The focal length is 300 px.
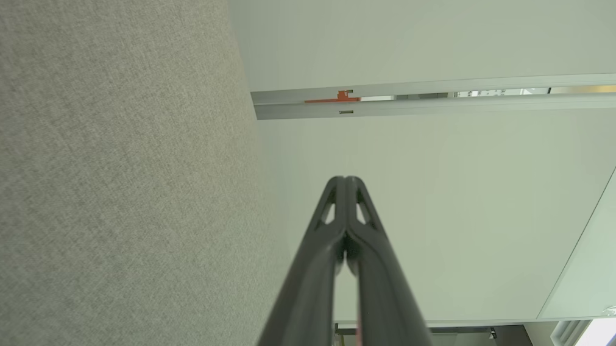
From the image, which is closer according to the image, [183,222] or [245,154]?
[183,222]

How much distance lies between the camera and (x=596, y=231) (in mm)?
838

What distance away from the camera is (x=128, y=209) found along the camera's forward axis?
0.198 meters

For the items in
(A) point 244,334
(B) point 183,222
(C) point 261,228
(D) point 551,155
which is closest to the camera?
(B) point 183,222

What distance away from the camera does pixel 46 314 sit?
15.1 cm

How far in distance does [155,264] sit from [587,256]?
4.098ft

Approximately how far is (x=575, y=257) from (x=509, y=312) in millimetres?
339

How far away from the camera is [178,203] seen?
0.246 m

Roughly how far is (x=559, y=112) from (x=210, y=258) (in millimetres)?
831

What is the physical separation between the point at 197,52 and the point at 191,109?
58mm

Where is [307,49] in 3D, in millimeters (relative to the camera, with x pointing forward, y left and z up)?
(677, 0, 283)

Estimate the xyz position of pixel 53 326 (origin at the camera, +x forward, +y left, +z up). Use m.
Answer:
(0.154, 0.126, -0.076)

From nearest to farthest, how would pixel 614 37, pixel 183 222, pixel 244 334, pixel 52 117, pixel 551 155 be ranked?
pixel 52 117, pixel 183 222, pixel 244 334, pixel 614 37, pixel 551 155

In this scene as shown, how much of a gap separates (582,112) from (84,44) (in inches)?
36.69

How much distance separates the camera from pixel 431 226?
92.2cm

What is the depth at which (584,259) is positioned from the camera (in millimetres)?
895

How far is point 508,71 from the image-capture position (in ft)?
2.072

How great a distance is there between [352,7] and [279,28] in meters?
0.166

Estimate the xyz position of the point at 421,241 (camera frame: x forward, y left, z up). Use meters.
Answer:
(0.965, -0.380, -0.227)

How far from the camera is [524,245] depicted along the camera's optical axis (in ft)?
3.012

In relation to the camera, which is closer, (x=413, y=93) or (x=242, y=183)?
(x=242, y=183)

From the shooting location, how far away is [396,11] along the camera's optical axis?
0.603 m

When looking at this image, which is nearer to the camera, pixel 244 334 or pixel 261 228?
pixel 244 334
